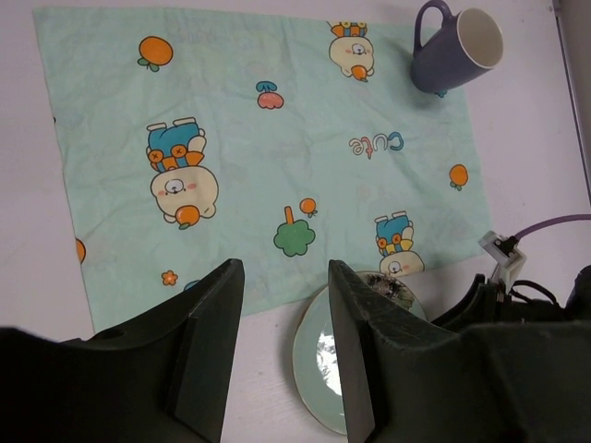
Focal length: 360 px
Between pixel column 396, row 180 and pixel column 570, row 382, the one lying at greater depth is pixel column 396, row 180.
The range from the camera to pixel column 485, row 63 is 46.5 centimetres.
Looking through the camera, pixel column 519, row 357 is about 3.2 centimetres away.
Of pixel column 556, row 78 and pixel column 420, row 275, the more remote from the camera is pixel column 556, row 78.
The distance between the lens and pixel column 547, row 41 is 66.1 centimetres.
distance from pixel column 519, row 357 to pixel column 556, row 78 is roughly 82.9 centimetres
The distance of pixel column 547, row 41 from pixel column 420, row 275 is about 52.6 centimetres.
